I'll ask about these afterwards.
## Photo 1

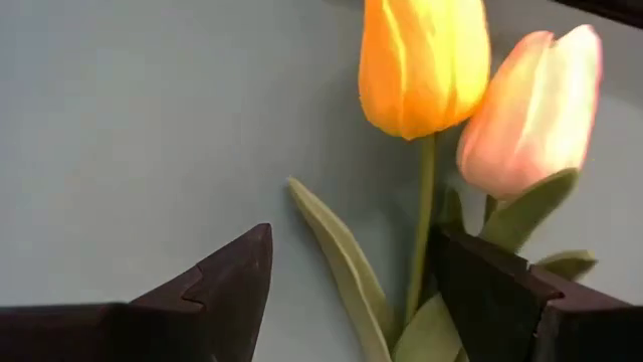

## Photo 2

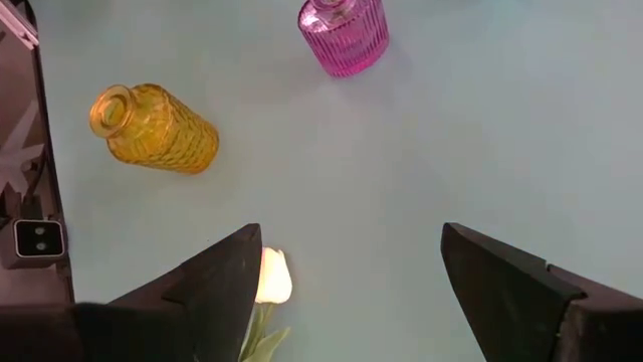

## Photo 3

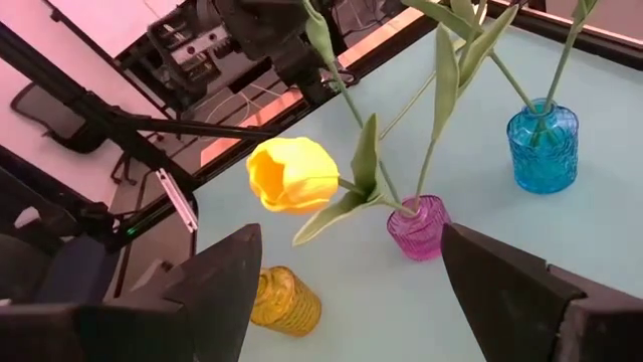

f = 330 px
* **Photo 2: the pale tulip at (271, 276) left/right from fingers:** left: 2 inches
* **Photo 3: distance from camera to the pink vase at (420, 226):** 14 inches
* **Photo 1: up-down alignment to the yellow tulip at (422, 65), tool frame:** up: 2 inches
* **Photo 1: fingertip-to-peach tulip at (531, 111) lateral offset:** right: 2 inches
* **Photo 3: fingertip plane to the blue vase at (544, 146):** 9 inches
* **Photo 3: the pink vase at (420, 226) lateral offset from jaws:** right: 4 inches
